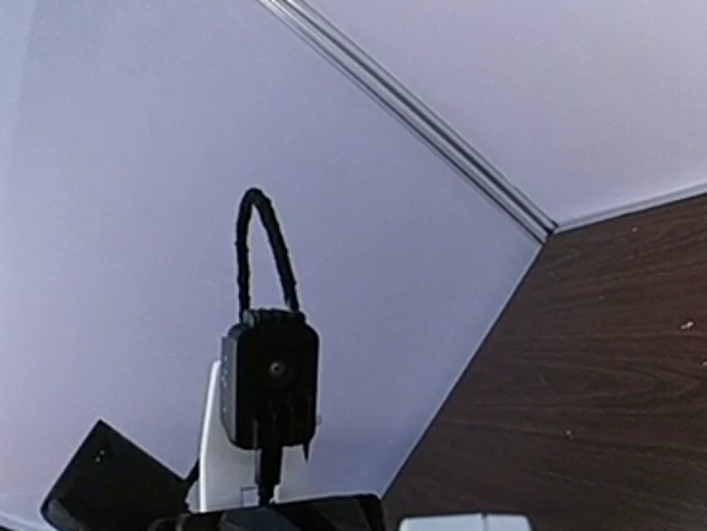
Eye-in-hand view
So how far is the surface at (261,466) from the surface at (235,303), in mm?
566 mm
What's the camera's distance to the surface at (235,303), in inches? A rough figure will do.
32 in
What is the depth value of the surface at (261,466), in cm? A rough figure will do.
25 cm
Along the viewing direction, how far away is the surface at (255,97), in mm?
853 mm
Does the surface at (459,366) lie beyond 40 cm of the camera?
yep
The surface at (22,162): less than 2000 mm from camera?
yep
